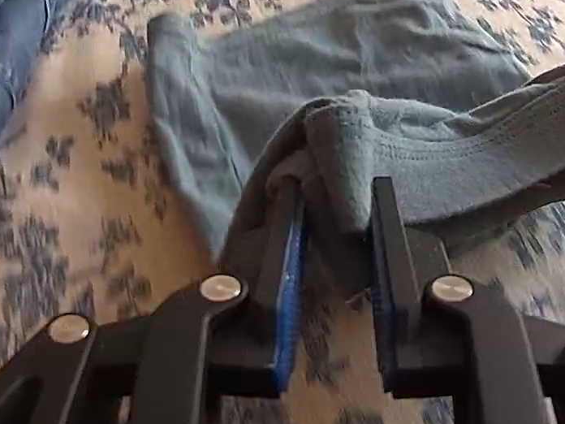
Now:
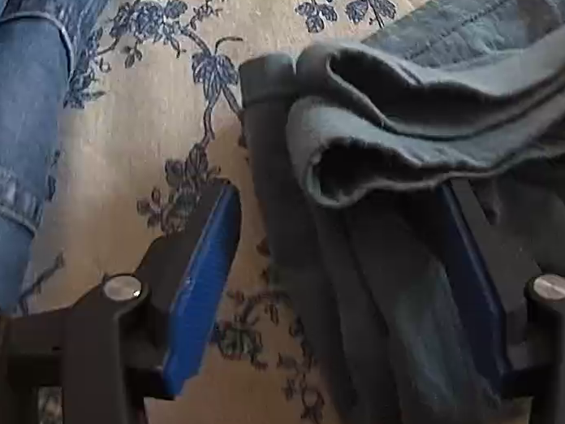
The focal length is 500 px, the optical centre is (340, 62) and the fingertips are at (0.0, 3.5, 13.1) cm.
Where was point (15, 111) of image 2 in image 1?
[17, 34]
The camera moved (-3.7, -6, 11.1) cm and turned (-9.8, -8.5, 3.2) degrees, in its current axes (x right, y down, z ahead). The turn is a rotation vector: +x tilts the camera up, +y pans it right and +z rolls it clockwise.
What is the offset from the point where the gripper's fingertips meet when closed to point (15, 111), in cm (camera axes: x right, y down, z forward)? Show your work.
Same point in image 1: (17, 34)
Lens distortion: large, but it mostly cancels out here
With the camera's turn undone = (17, 34) rotated by (9.8, 8.5, -3.2) degrees = (105, -33)
Shift in y = -33 - 111 = -144 px
Pixels from centre = -33 - 62 = -95 px
Depth = (focal length · move down - pixels from centre · move ahead) / shift = (500 · (-6) - (-95) · 11.1) / (-144) = (-3000 - (-1054.5)) / (-144) = -1945.5 / (-144) = 13.5 cm
Right of the camera ≈ -10.4 cm
Down from the camera ≈ 1.6 cm
From the fingertips = (right, down, depth) - fingertips = (-10.4, 1.6, 13.5) - (0.0, 3.5, 13.1) = (-10.4, -1.9, 0.4) cm
Is that point where the fingertips would close? no
